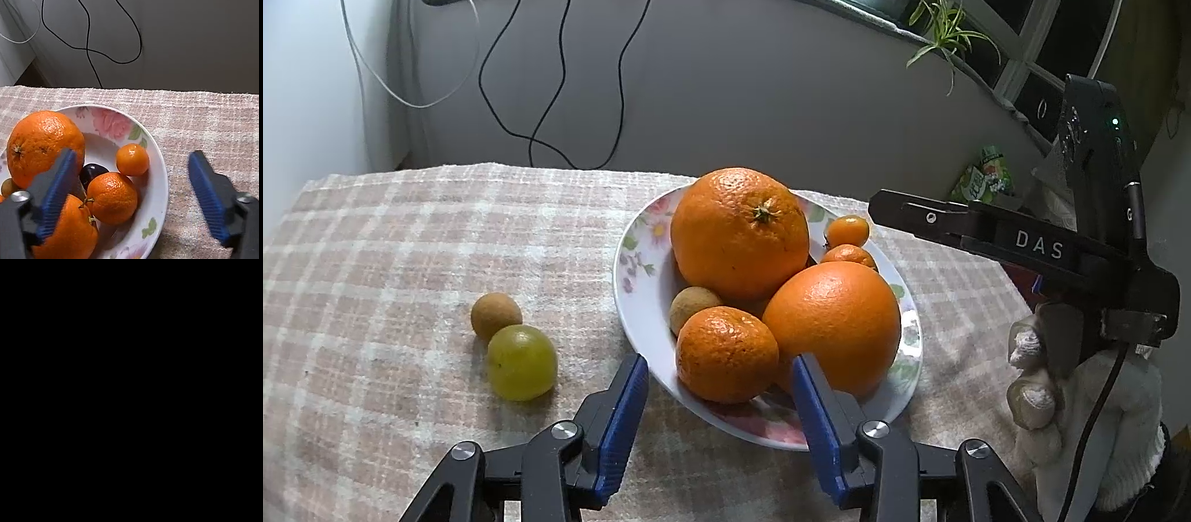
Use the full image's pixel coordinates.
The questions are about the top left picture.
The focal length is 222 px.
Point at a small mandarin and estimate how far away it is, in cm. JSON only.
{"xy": [132, 159], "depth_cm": 14.5}
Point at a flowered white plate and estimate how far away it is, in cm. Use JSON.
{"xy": [158, 193], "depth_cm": 14.0}
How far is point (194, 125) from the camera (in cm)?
20.5
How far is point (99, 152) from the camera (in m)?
0.20
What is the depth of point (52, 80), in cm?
76.9
